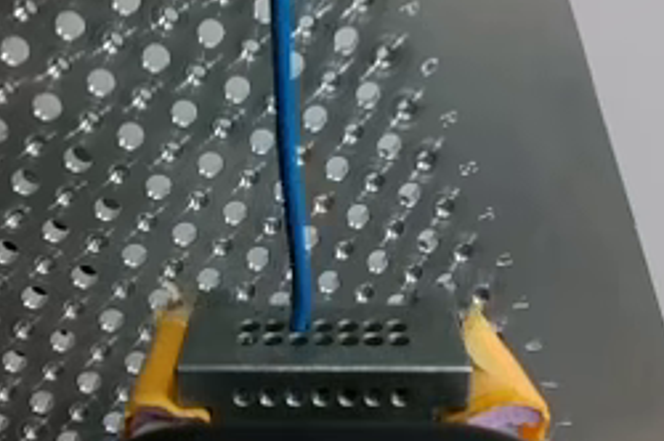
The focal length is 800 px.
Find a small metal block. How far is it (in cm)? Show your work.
Position in the image: (373, 367)
Edges: (181, 359), (468, 359)
Span in pixels = 468 − 181 = 287 px
True span ≈ 3.9 cm
Distance = focal length × true span / span in pixels = 800 × 3.9 / 287 = 10.9 cm
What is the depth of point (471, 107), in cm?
27.6
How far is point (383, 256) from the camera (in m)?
0.296
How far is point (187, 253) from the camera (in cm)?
29.0
